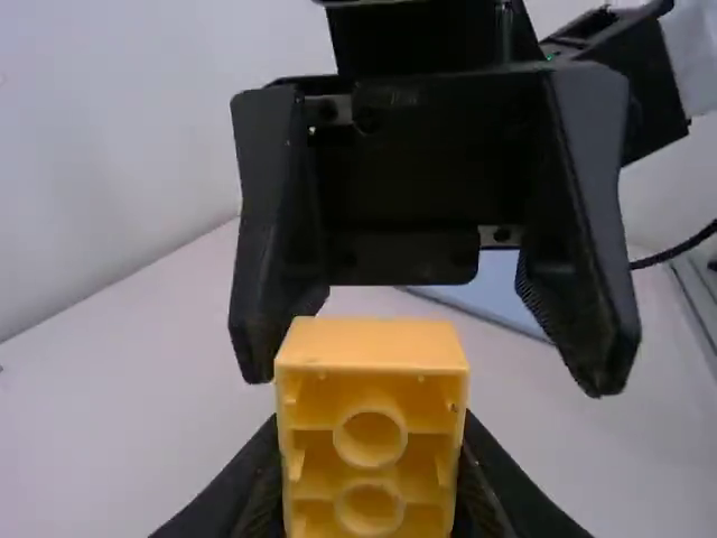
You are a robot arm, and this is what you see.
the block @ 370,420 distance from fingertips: 20 millimetres
